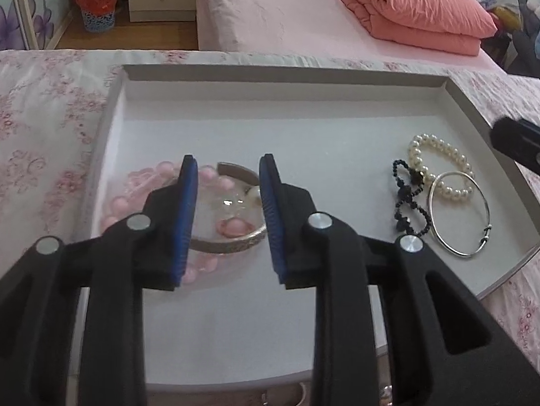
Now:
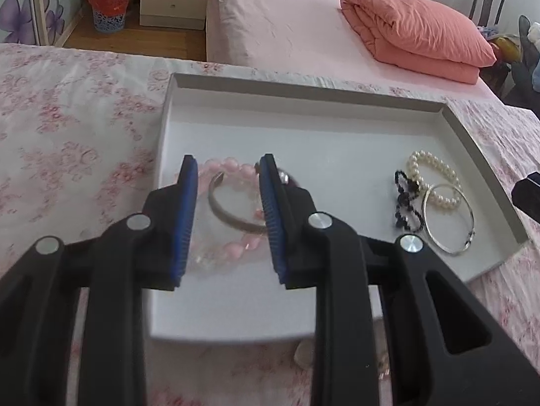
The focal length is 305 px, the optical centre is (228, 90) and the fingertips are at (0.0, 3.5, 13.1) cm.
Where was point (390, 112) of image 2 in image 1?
[386, 91]
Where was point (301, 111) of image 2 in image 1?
[278, 95]
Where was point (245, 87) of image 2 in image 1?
[215, 73]
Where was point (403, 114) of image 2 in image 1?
[401, 92]
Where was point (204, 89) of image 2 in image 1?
[167, 80]
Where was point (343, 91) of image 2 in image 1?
[329, 69]
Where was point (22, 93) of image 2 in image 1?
out of view
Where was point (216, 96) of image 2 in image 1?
[181, 87]
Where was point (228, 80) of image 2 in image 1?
[195, 67]
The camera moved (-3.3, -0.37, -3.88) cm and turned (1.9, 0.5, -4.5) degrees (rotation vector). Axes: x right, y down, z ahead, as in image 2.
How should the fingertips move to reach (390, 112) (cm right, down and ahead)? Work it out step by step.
Match in image 1: (386, 91)
Lens distortion: too large to triangulate
Depth ≈ 30.2 cm
Right of the camera ≈ 17.9 cm
Down from the camera ≈ 2.5 cm
Offset = (right, down, depth) − fingertips = (17.9, 2.5, 30.2) − (0.0, 3.5, 13.1) = (17.9, -1.0, 17.1) cm
Is that point where the fingertips would close? no
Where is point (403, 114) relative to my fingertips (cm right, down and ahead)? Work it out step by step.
Match in image 1: (401, 92)
Lens distortion: too large to triangulate
Depth ≈ 30.5 cm
Right of the camera ≈ 19.9 cm
Down from the camera ≈ 2.7 cm
Offset = (right, down, depth) − fingertips = (19.9, 2.7, 30.5) − (0.0, 3.5, 13.1) = (19.9, -0.8, 17.4) cm
Is that point where the fingertips would close? no
